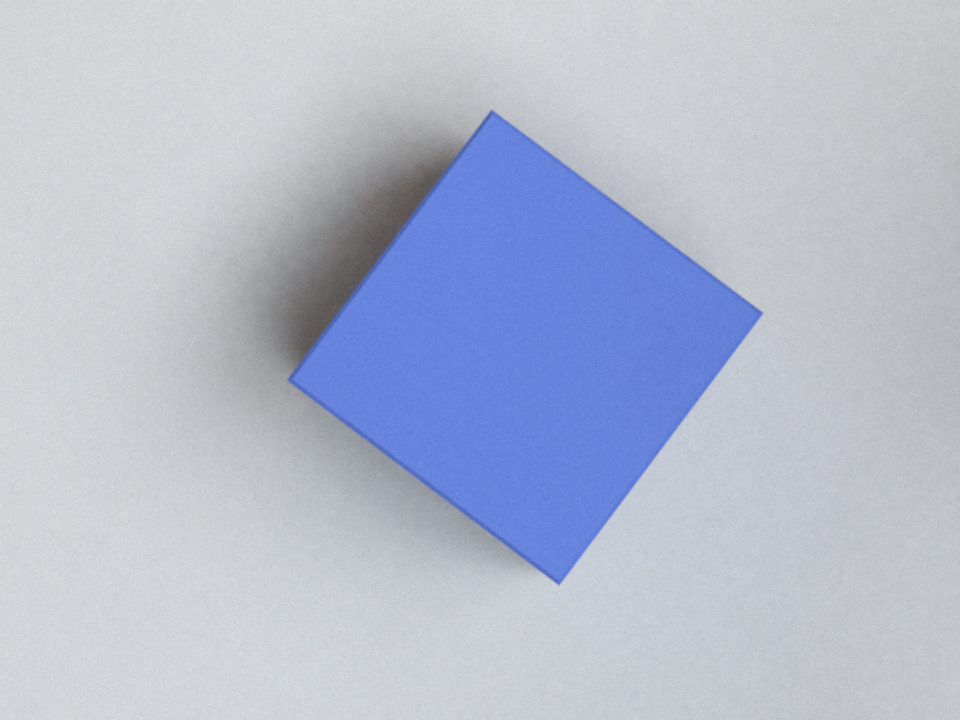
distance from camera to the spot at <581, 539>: 43.9 centimetres.
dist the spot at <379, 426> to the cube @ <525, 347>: 2.8 centimetres.
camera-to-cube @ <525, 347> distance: 44.1 centimetres.
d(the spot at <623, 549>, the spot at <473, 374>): 7.1 centimetres.
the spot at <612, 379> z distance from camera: 44.0 centimetres.
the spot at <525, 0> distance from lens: 50.1 centimetres.
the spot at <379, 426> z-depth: 44.0 centimetres.
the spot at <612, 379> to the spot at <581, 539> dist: 2.7 centimetres.
